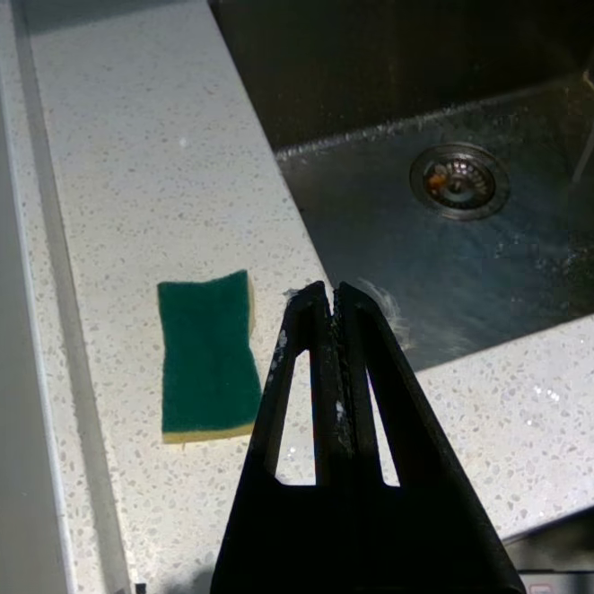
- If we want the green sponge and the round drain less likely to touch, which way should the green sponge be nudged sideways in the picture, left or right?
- left
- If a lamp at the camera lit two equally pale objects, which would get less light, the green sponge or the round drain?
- the round drain
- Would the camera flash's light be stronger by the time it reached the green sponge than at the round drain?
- yes
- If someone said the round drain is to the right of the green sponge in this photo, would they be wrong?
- no
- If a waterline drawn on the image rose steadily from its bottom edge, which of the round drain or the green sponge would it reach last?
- the round drain
